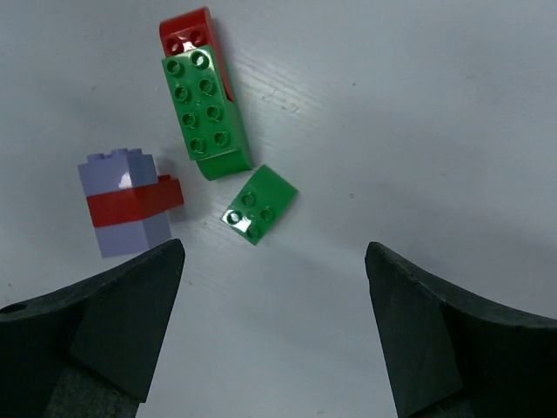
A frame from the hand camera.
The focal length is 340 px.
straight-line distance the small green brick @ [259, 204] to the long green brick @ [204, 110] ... 3 in
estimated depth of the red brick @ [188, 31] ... 8 in
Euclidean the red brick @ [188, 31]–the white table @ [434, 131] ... 7 in
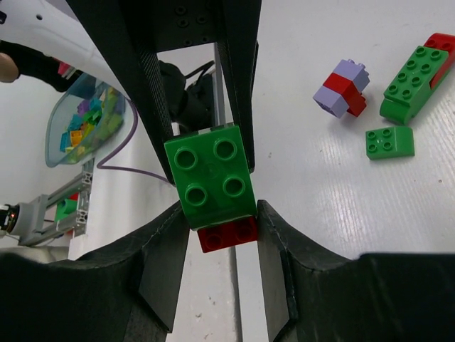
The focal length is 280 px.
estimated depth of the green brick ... 5 in
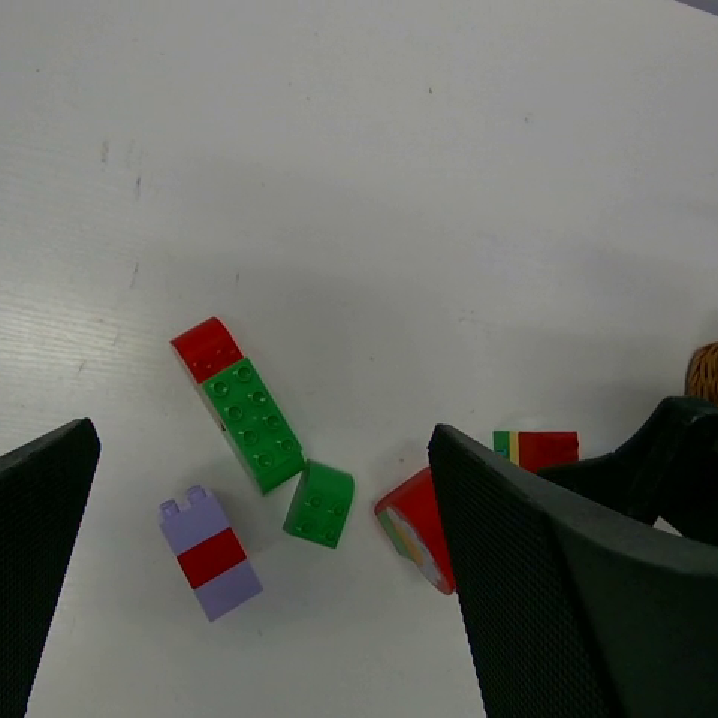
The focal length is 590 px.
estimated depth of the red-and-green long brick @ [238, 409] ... 13 in
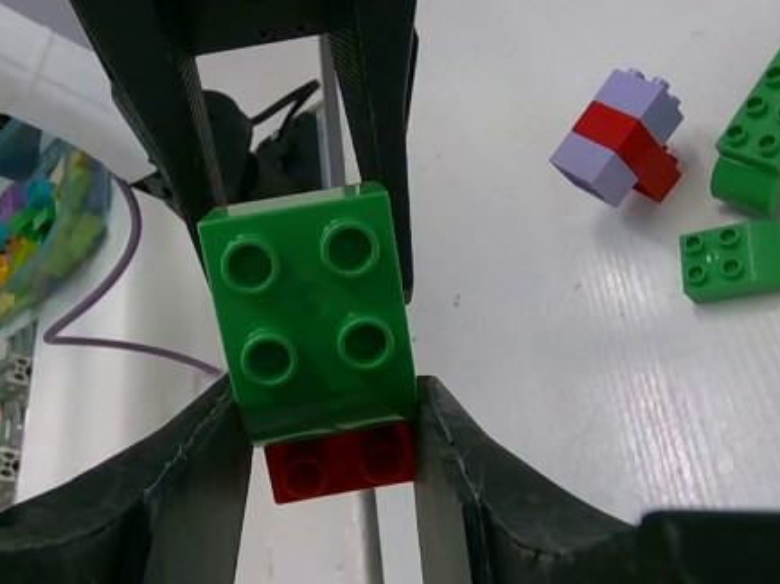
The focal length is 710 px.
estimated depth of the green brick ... 5 in
